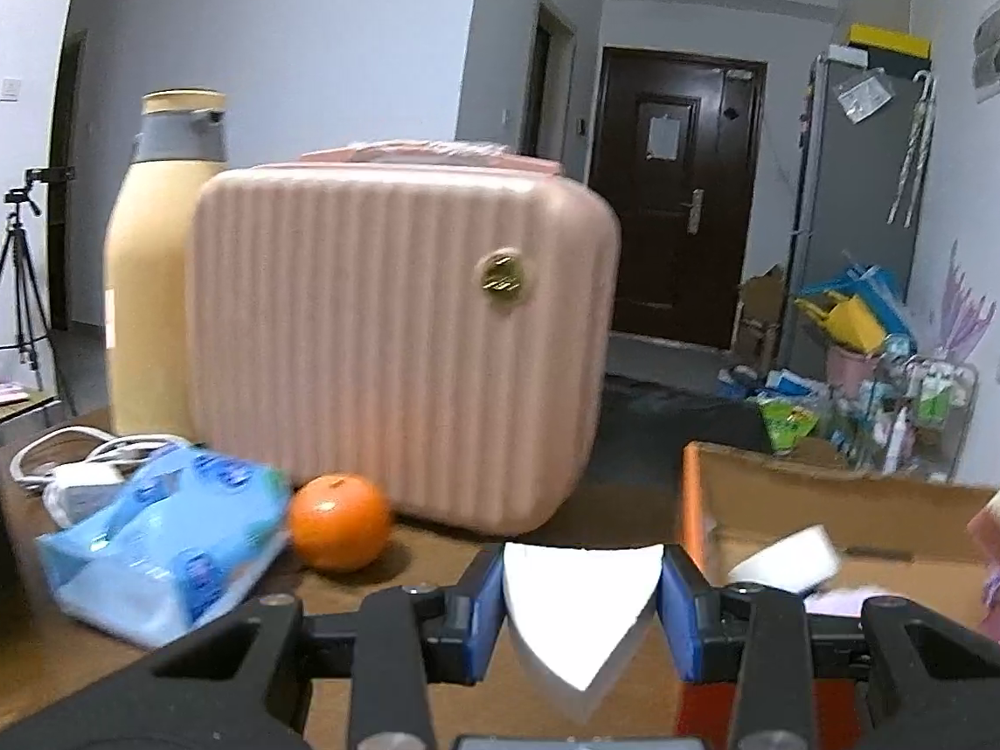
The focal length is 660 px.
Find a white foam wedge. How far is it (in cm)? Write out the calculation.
Pixel: (585, 612)
Opposite edges: (510, 617), (638, 618)
Apparent span = √((638 − 510)² + (618 − 617)²) = 128 px
Physical span ≈ 2.5 cm
Depth = focal length × physical span / apparent span = 660 × 2.5 / 128 = 12.9 cm
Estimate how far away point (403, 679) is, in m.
0.074
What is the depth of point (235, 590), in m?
0.306
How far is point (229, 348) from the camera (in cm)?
42.1
